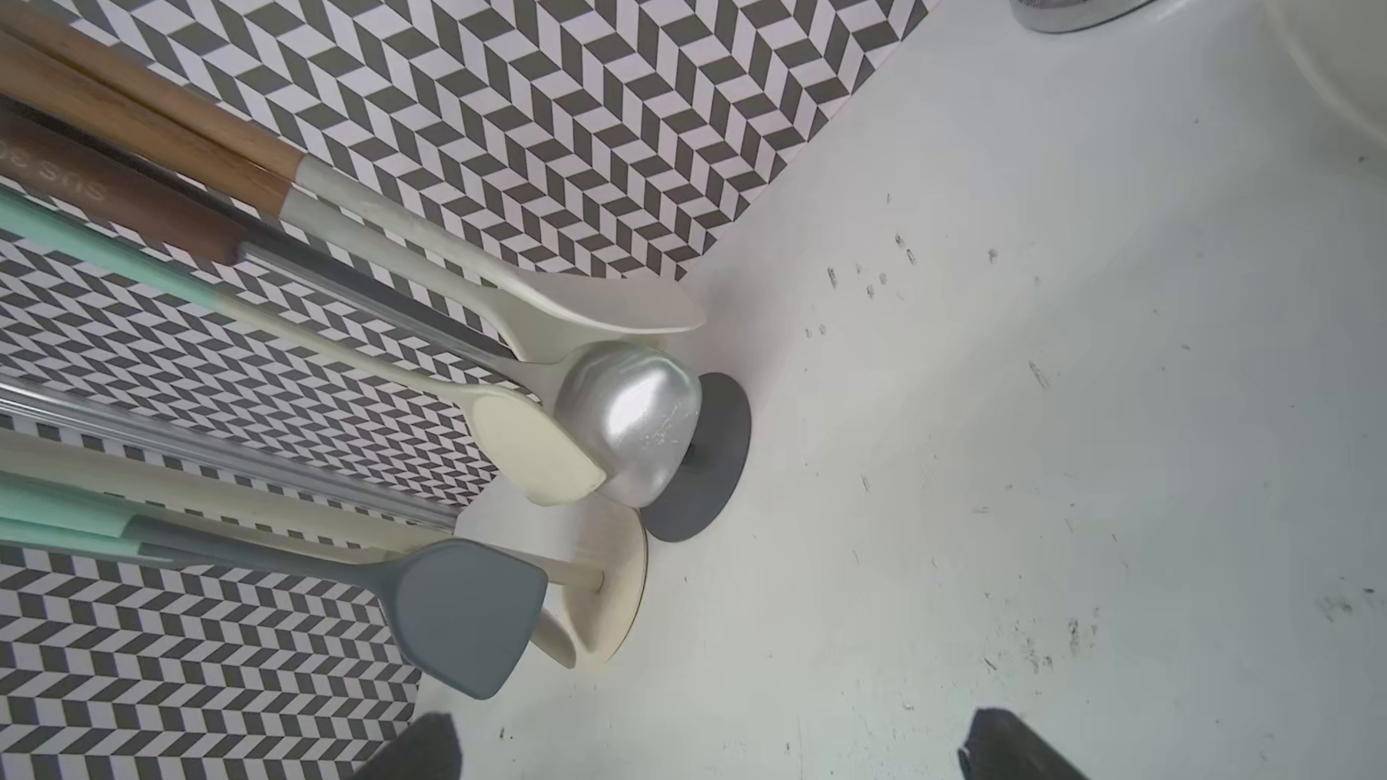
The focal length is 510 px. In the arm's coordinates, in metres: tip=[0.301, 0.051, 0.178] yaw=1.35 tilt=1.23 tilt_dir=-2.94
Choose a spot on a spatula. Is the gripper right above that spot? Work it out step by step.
Spatula: pixel (523, 441)
Spot straight below the gripper: (1044, 759)
Error right in the image ~ -0.185 m
Error up in the image ~ 0.154 m
Image right, in the arm's axes = (cos(yaw), sin(yaw)) = (cos(1.35), sin(1.35)) = (0.219, 0.976)
Image up, in the arm's axes = (-sin(yaw), cos(yaw)) = (-0.976, 0.219)
Move = error right * image right + error up * image up = -0.185 * (0.219, 0.976) + 0.154 * (-0.976, 0.219) = (-0.191, -0.147) m
Target = tip + move = (0.301, 0.051) + (-0.191, -0.147) = (0.110, -0.096) m
Distance to move = sqrt((-0.191)**2 + (-0.147)**2) = 0.241 m
Lined up (within 0.02 m)? 0.241 >= 0.02, so no
